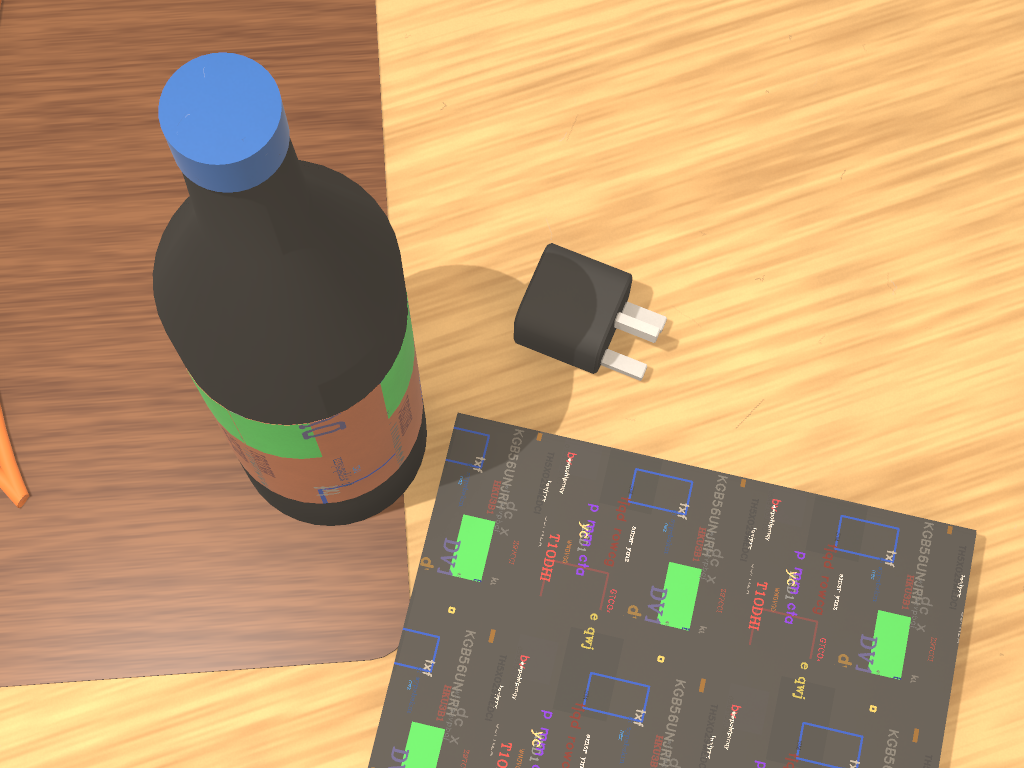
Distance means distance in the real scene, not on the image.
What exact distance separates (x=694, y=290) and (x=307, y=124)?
0.18 m

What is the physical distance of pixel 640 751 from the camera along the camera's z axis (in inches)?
26.39

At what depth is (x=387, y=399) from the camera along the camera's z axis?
0.59 m

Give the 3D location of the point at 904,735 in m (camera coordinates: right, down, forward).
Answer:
(0.148, 0.133, 0.672)

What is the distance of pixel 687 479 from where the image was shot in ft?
2.30

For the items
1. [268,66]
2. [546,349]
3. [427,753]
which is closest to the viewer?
[427,753]

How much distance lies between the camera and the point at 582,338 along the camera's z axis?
2.296 ft

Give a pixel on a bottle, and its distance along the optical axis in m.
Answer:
(286, 302), 0.504 m

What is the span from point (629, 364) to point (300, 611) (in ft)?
0.54

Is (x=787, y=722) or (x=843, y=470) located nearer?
(x=787, y=722)

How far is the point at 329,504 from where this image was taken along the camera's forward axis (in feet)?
2.21

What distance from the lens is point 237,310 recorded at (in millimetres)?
506

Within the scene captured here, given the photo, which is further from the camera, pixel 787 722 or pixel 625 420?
pixel 625 420

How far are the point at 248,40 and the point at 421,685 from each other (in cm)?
29.1

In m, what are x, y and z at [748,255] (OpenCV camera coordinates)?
(0.099, -0.054, 0.747)

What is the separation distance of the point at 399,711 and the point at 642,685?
0.09 meters

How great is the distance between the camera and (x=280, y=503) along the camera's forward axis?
69.2 centimetres

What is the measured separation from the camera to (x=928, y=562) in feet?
2.27
